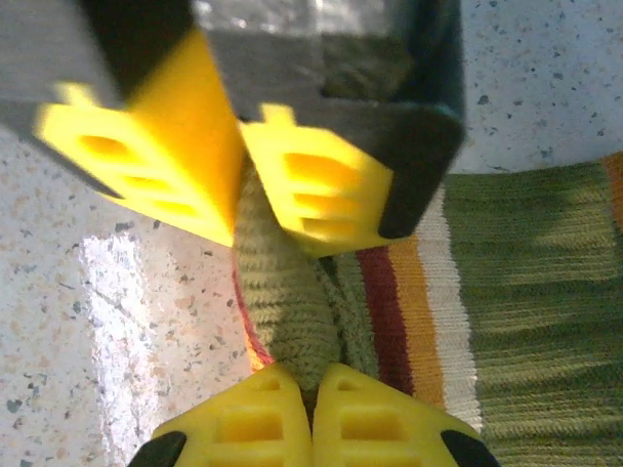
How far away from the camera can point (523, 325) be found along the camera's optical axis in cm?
11.9

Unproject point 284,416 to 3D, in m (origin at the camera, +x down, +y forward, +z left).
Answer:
(0.031, 0.068, 0.005)

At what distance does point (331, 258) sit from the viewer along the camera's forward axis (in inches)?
4.20

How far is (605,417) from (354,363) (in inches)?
2.99

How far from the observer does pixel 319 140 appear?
4.4 cm

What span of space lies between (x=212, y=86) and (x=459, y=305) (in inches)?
3.65

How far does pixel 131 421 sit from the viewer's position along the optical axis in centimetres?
11.1

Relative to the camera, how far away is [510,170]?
13.1 centimetres

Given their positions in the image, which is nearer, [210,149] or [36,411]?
[210,149]

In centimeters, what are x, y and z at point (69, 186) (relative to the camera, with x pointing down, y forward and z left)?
(-1.5, 12.5, 7.6)

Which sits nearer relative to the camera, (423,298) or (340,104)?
(340,104)

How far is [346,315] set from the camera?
0.105 m

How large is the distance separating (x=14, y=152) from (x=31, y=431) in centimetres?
8.5

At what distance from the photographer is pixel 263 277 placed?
83 mm

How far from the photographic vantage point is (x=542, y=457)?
111 millimetres

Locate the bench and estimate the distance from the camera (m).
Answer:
(70,327), 0.116 m

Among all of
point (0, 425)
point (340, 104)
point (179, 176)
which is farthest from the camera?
point (0, 425)

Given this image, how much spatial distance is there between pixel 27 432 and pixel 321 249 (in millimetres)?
99
